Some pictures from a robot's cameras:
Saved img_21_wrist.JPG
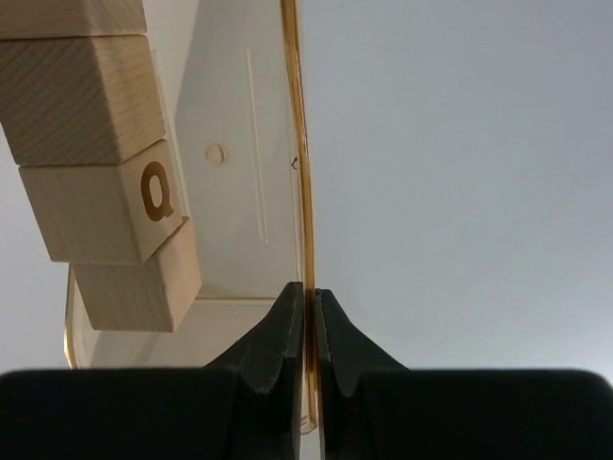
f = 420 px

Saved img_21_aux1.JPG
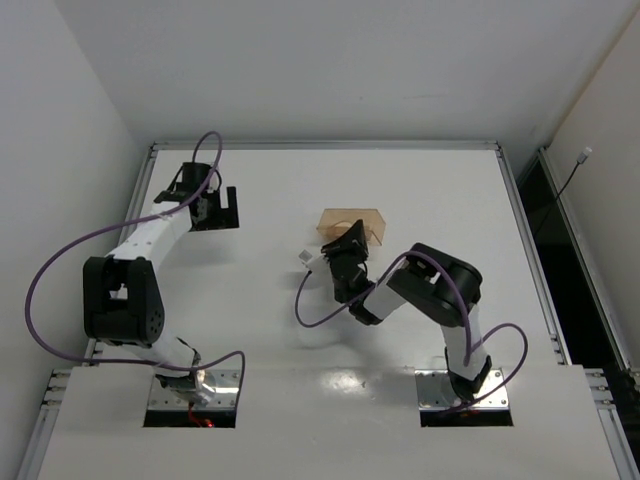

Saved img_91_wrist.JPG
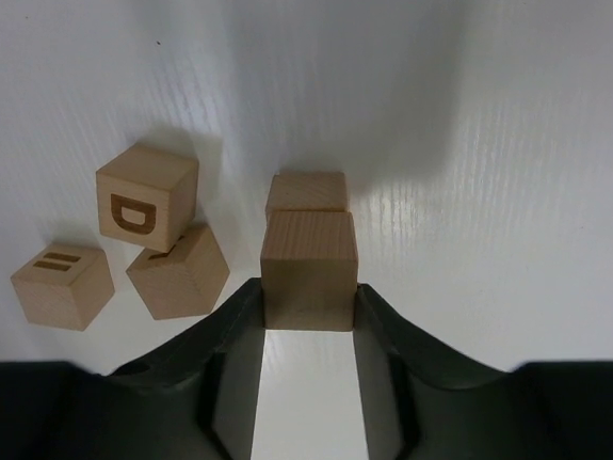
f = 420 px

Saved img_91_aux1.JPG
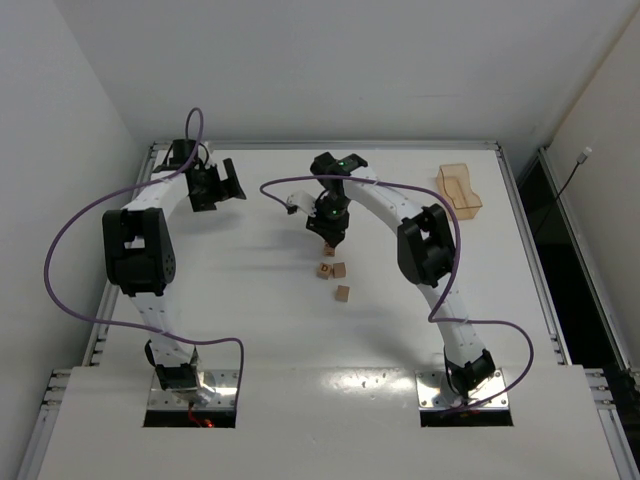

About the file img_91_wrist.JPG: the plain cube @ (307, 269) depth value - 129 mm
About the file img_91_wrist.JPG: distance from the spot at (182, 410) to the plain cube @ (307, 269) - 76 mm
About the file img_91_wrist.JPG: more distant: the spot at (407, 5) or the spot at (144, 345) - The spot at (144, 345)
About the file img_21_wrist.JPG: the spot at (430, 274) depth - 777 mm
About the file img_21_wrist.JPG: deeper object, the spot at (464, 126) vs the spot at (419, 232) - The spot at (419, 232)
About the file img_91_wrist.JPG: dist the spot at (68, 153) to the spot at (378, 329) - 163 mm
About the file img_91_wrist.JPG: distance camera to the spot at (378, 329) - 96 mm
